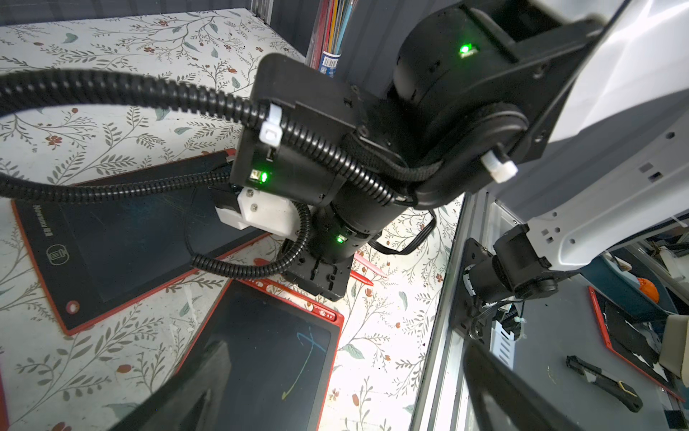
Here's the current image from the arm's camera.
how far is the tablet @ (108, 252) off the gripper centerline, left or right? In centimetres, please. Return JSON. Positive means right.
Answer:
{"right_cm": -23.4}
how far do I still have to push forward to be even with the tablet @ (108, 252)
In centimetres, please. Return JSON.
Answer:
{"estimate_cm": 13.6}
